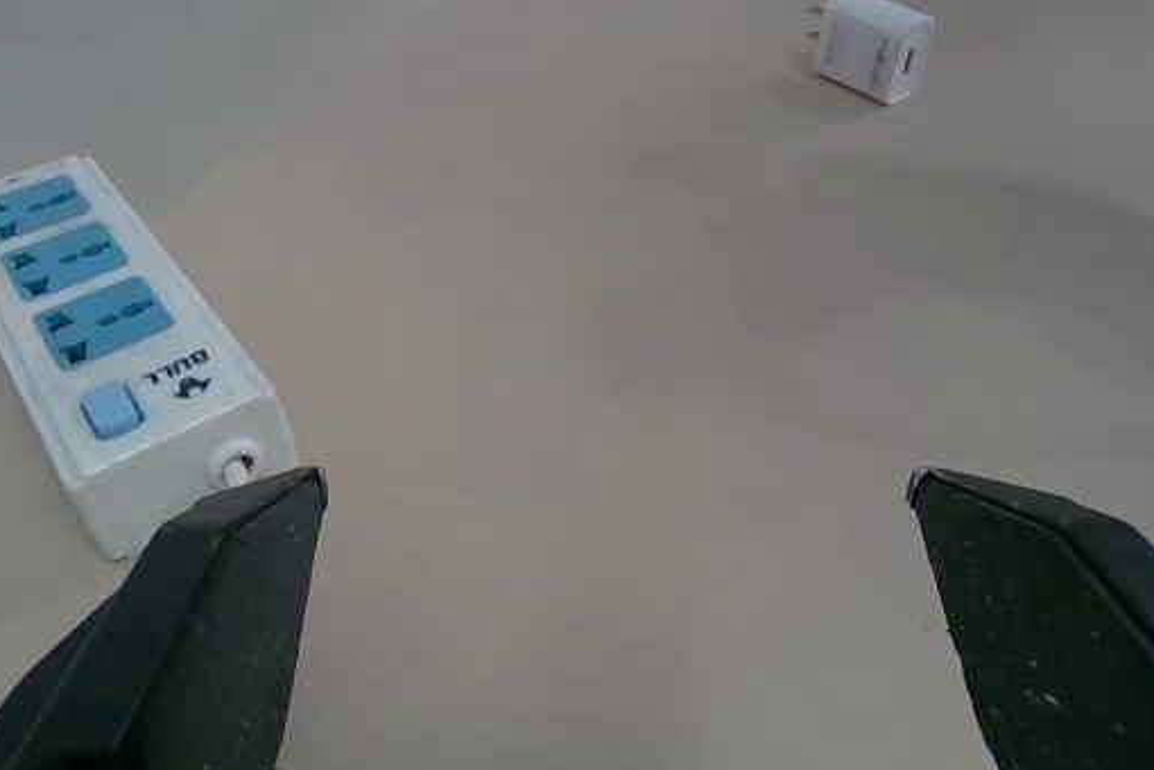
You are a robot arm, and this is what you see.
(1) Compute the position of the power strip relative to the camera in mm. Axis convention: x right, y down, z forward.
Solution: (-90, -5, 214)
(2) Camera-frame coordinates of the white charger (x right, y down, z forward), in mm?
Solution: (152, -174, 390)
